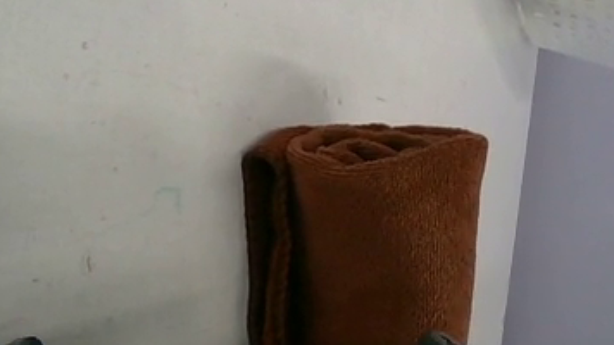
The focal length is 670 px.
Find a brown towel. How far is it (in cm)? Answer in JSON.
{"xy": [363, 214], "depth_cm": 22.1}
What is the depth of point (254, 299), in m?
0.253
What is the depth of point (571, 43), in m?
0.564
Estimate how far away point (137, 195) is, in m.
0.194
